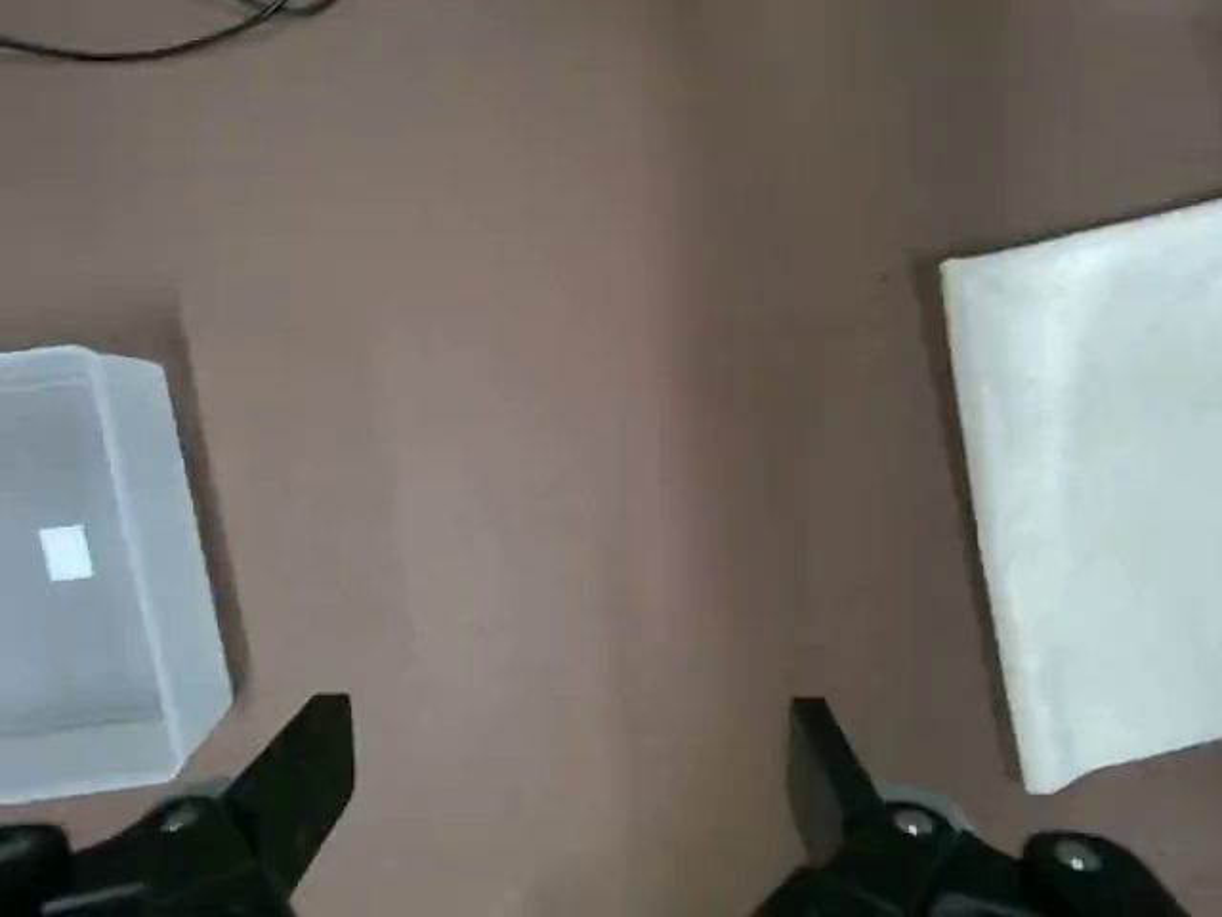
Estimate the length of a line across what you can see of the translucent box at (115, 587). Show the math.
Actual size ~ 31.4 cm
Opposite edges: (115, 358), (115, 788)
Size in the image = 788 - 358 = 430 px
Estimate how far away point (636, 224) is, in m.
0.599
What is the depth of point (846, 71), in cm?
59.0
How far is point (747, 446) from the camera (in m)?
0.623
